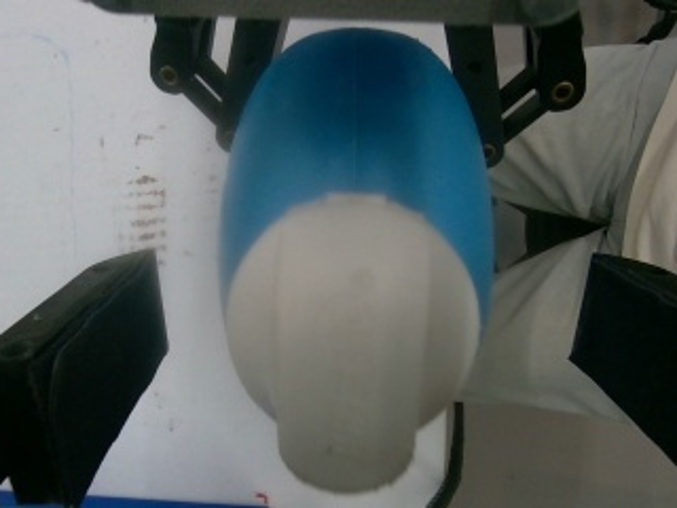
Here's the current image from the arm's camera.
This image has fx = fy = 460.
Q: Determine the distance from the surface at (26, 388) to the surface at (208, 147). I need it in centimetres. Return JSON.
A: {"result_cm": 31.4}
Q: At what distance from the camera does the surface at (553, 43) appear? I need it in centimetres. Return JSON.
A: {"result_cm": 9.3}
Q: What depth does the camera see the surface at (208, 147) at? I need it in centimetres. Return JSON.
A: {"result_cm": 35.8}
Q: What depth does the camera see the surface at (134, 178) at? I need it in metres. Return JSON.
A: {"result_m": 0.361}
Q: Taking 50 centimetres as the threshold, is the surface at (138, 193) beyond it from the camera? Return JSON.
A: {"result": false}
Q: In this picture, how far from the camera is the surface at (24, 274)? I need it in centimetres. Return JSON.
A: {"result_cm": 36.8}
